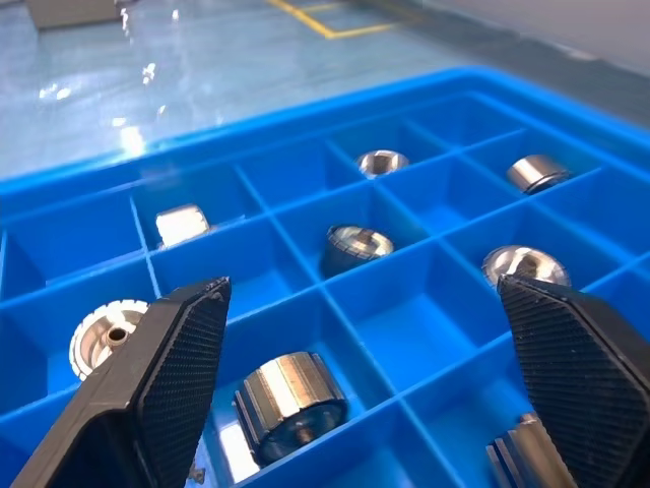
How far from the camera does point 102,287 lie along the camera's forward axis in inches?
6.60

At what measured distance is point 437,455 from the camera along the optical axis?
0.375ft

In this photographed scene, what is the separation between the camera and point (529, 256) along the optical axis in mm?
188

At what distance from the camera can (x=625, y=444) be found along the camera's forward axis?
0.063 meters

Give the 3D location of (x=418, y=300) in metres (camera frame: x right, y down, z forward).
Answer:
(0.051, 0.030, 0.202)

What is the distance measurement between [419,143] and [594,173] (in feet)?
0.308

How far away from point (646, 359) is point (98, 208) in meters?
0.207

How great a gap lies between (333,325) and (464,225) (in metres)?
0.077

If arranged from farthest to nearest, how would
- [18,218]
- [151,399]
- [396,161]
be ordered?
[396,161] → [18,218] → [151,399]

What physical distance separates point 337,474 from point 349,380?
3.4cm

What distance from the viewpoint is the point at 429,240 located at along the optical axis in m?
0.179

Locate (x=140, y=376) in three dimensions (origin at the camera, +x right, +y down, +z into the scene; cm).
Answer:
(-2.7, 2.1, 6.2)

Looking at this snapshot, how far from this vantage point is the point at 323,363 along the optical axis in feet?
0.486

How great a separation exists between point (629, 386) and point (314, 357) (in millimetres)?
101

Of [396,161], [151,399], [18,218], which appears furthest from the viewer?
[396,161]

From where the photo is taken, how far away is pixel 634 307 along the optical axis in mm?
165

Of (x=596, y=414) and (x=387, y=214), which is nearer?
(x=596, y=414)

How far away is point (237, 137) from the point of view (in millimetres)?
209

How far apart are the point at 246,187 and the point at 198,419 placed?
0.484 ft

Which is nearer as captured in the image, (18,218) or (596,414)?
(596,414)

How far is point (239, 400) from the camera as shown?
0.142 m

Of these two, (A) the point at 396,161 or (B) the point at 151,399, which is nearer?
(B) the point at 151,399

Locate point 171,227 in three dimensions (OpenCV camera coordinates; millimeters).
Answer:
(-72, -7, 199)
